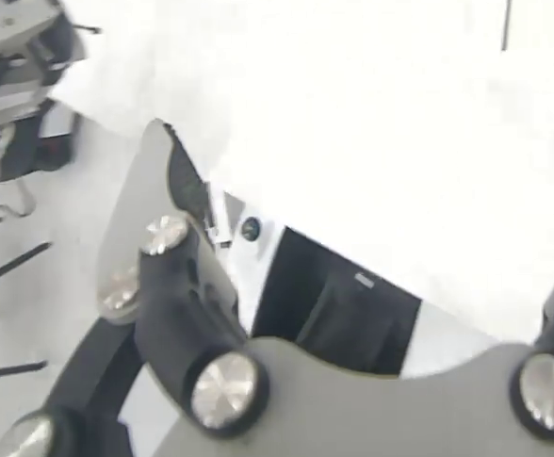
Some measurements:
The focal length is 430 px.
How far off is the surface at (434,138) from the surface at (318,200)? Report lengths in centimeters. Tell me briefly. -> The surface at (318,200) and the surface at (434,138) are 12.6 cm apart.
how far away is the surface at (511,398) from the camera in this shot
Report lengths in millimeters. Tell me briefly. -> The surface at (511,398) sits 66 mm from the camera.
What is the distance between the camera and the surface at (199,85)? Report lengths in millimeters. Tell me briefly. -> From the lens, the surface at (199,85) is about 472 mm away.
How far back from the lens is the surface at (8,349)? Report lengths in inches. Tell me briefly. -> The estimated depth of the surface at (8,349) from the camera is 98.5 in.
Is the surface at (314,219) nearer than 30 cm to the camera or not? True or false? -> False
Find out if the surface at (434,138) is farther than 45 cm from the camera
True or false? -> False
